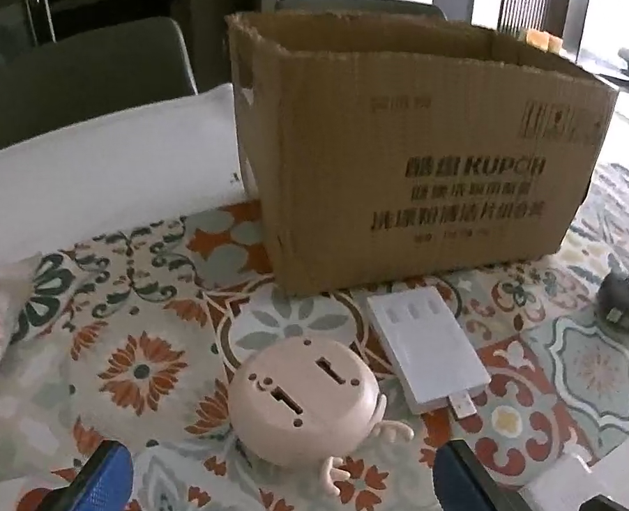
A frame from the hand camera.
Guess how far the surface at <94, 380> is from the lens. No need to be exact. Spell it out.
Twenty-two centimetres.

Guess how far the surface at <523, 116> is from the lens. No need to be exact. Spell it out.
Twenty-two centimetres.

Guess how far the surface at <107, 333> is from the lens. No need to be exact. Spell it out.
Twenty-five centimetres.

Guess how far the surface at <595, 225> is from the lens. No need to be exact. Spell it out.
Thirty-seven centimetres.

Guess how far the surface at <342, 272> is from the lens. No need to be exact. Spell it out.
Twenty-six centimetres.

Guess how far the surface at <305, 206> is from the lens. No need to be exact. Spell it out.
Twenty-two centimetres.

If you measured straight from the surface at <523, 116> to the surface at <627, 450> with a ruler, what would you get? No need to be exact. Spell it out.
Twenty-one centimetres.

